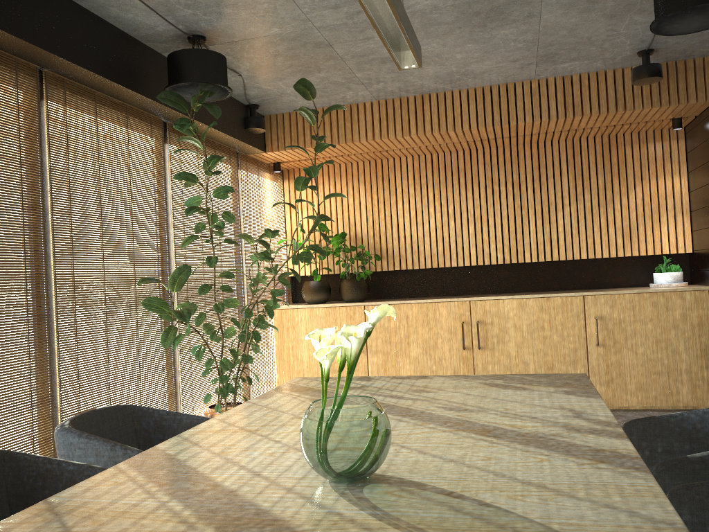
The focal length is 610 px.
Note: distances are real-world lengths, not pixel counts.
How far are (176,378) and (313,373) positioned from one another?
2.29 m

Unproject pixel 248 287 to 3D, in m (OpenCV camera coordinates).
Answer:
(-1.15, 0.23, 6.68)

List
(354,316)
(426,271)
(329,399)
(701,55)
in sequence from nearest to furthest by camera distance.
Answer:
(329,399), (701,55), (354,316), (426,271)

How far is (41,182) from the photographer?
158 inches

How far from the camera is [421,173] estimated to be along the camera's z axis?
7.73 meters

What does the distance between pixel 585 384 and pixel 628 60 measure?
3.92 metres

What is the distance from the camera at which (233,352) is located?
551cm

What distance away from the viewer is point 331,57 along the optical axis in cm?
535

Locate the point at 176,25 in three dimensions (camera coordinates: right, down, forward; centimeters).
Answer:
(-131, -177, 451)

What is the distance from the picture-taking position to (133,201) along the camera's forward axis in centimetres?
496

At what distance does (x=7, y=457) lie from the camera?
259cm

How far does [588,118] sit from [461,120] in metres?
1.32

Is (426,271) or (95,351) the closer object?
(95,351)

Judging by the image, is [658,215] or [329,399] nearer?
[329,399]

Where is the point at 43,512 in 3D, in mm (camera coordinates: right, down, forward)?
(-911, 722, 1801)

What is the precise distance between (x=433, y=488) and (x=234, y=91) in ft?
16.9

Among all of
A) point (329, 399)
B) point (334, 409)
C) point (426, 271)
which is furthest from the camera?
point (426, 271)

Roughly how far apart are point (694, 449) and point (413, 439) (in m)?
1.35

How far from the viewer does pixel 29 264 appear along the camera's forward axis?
3.86 meters

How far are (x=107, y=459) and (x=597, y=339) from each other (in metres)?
5.24

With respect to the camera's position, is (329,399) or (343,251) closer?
(329,399)

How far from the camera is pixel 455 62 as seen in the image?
18.6 feet

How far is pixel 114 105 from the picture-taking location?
15.7 feet
